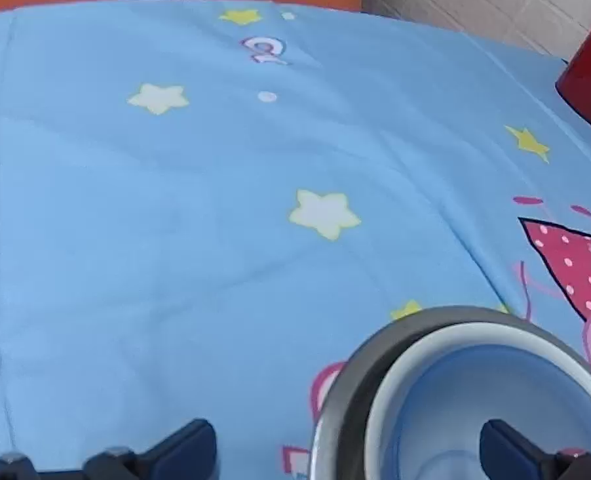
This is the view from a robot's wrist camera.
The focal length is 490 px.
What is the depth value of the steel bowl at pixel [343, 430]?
12.9 centimetres
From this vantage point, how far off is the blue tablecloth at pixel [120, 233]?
21.7 centimetres
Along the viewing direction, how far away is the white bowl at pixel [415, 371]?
14.8 centimetres
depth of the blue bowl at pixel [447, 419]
17.3 centimetres
